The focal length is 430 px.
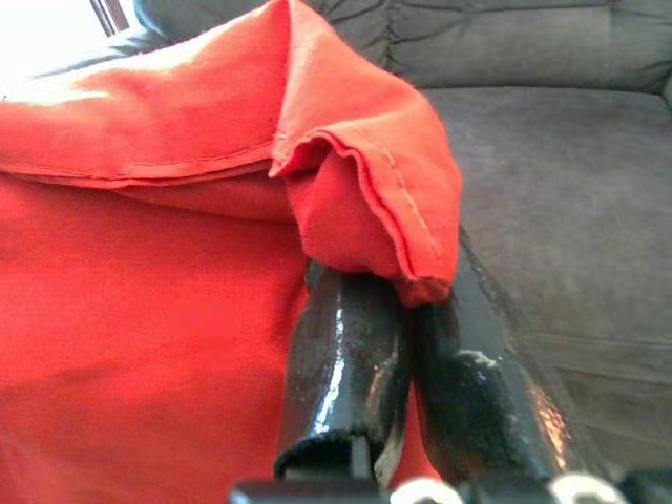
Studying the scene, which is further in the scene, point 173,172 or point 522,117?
point 522,117

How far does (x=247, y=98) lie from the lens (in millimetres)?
90

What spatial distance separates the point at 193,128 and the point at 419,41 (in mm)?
865

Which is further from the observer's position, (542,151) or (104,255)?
(542,151)

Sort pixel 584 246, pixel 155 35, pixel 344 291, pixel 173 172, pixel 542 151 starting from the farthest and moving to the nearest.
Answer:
1. pixel 155 35
2. pixel 542 151
3. pixel 584 246
4. pixel 173 172
5. pixel 344 291

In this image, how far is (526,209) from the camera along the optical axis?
495 mm

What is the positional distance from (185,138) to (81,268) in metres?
0.040

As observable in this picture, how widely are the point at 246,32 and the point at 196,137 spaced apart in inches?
1.00

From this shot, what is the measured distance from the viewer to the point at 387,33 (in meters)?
0.863

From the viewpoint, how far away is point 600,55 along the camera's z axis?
28.02 inches

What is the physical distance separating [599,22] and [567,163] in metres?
0.347

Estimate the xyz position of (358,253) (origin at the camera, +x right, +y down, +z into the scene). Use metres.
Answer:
(0.003, 0.001, 0.060)

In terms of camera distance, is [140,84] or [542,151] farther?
[542,151]

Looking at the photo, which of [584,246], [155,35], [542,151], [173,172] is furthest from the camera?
[155,35]

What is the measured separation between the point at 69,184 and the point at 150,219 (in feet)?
0.060

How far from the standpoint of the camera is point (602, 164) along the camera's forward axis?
20.89 inches

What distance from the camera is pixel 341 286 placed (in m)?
0.061

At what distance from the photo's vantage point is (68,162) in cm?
9.1

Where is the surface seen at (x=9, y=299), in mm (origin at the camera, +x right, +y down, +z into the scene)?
(-75, 13, 96)

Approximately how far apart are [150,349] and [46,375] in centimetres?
2.3

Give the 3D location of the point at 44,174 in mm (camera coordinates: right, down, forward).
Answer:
(-64, -15, 92)

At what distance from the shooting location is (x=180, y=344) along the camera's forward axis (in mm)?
95

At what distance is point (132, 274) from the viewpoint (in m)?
0.098
